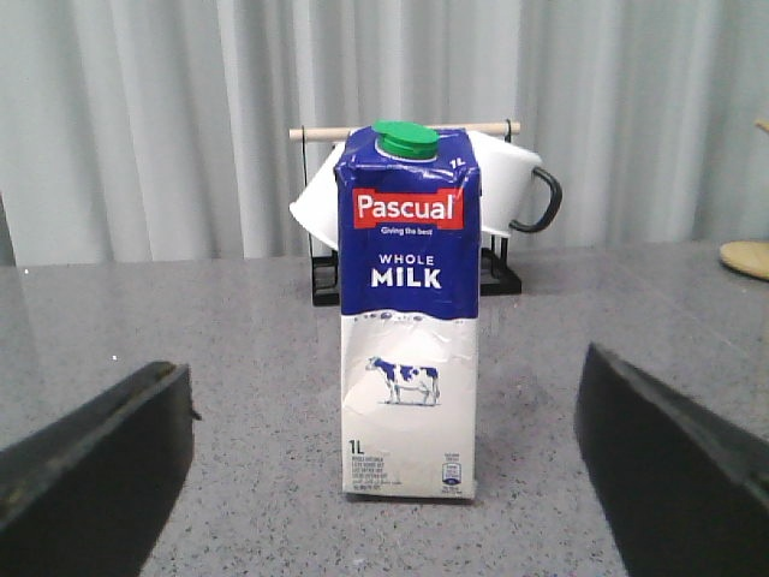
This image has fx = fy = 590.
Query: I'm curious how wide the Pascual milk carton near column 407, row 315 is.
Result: 6.9 cm wide.
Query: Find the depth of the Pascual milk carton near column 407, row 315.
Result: That's 30.3 cm.
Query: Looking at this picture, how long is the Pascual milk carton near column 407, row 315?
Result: around 20.4 cm
